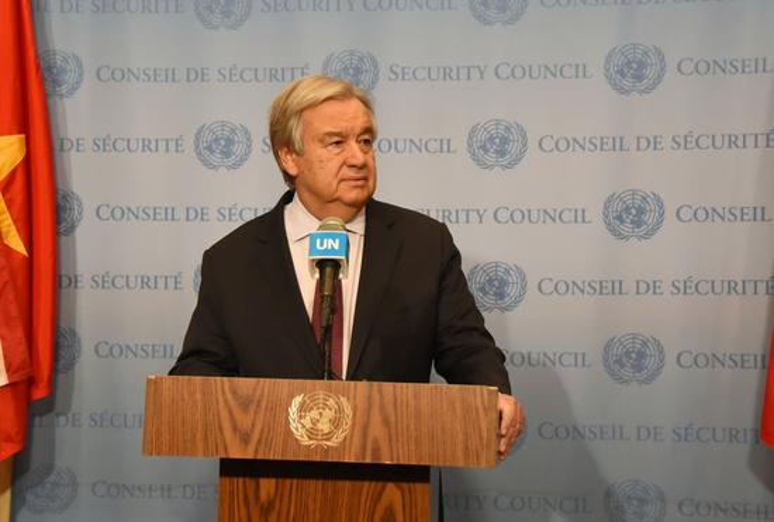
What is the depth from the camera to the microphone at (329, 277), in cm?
189.0
